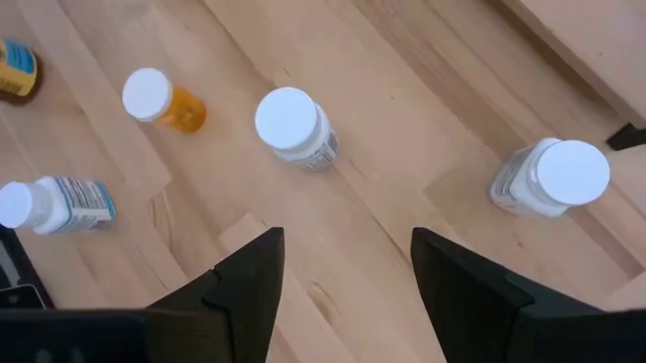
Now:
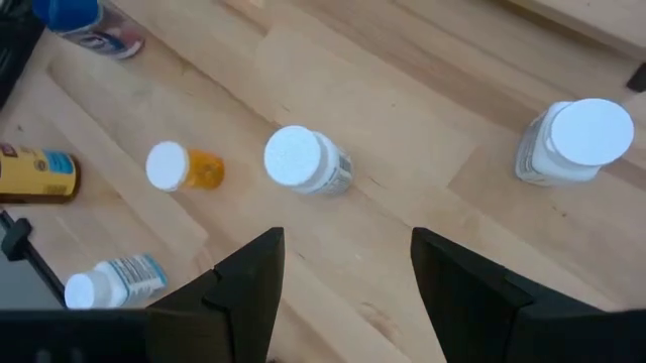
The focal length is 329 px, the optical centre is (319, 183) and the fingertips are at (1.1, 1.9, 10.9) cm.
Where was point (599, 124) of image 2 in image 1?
[582, 167]
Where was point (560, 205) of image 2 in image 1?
[520, 234]
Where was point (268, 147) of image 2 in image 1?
[263, 103]
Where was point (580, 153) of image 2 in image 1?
[559, 189]
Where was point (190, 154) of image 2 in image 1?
[174, 89]
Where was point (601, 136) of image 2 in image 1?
[580, 178]
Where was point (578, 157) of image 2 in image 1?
[555, 193]
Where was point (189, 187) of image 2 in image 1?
[164, 123]
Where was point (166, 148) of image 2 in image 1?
[149, 75]
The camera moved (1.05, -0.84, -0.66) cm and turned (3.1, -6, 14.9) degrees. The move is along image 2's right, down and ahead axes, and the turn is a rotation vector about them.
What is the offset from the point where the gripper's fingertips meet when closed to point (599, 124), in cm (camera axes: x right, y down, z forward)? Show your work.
In image 1: (582, 167)
Lens distortion: small
Without the rotation = (582, 167) rotated by (-3.1, 6, -14.9) degrees = (629, 106)
Parallax in x = 629 − 599 = 30 px
Pixels from centre = 629 − 319 = 310 px
Depth = (focal length × move right − pixels from centre × move ahead) / parallax = (329 × 1.05 − 310 × (-0.66)) / 30 = (345.45 − (-204.6)) / 30 = 550.05 / 30 = 18.3 cm
Right of the camera ≈ 15.8 cm
Down from the camera ≈ -3.4 cm
From the fingertips = (right, down, depth) − fingertips = (15.8, -3.4, 18.3) − (1.1, 1.9, 10.9) = (14.7, -5.3, 7.4) cm
Between the fingers? no
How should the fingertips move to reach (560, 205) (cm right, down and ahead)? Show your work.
In image 1: (520, 234)
Lens distortion: small
Without the rotation = (520, 234) rotated by (-3.1, 6, -14.9) degrees = (581, 194)
Parallax in x = 581 − 560 = 21 px
Pixels from centre = 581 − 319 = 262 px
Depth = (focal length × move right − pixels from centre × move ahead) / parallax = (329 × 1.05 − 262 × (-0.66)) / 21 = (345.45 − (-172.92)) / 21 = 518.37 / 21 = 24.7 cm
Right of the camera ≈ 18.3 cm
Down from the camera ≈ 1.6 cm
From the fingertips = (right, down, depth) − fingertips = (18.3, 1.6, 24.7) − (1.1, 1.9, 10.9) = (17.2, -0.3, 13.8) cm
Between the fingers? no
